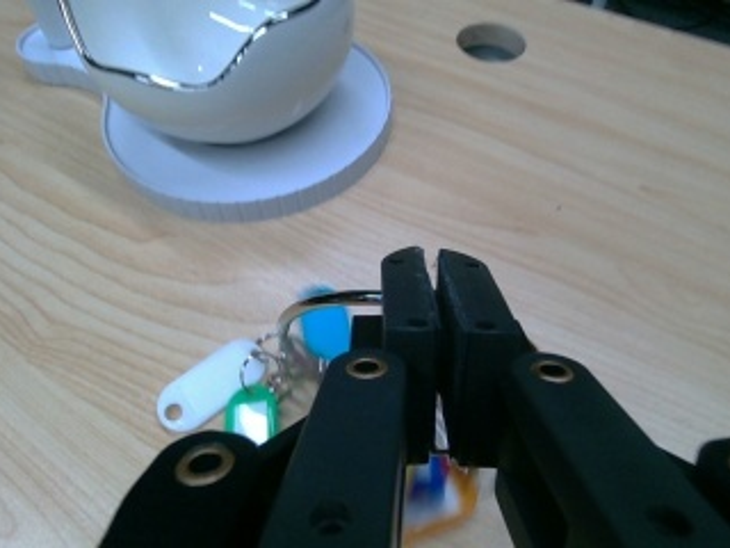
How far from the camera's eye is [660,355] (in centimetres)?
21.5

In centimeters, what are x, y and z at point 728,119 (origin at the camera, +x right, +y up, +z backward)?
(23.1, 9.8, -30.1)

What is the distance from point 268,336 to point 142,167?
121mm

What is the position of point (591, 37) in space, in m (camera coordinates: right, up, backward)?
(0.166, 0.173, -0.352)

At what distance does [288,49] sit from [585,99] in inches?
7.98

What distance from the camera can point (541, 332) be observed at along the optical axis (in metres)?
0.223

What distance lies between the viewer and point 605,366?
0.699ft

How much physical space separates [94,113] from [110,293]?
14.2 centimetres

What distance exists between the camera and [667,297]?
0.231 m

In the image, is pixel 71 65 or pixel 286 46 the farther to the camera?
pixel 71 65

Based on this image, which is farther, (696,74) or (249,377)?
(696,74)

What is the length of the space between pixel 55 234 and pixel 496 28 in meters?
0.322

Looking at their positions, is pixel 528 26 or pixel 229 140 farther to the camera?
pixel 528 26

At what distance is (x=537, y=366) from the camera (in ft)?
0.240

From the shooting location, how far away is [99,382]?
0.712 feet

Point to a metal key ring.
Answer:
[334, 300]

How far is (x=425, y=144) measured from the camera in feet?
0.962

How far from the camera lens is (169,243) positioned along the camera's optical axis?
0.846 ft
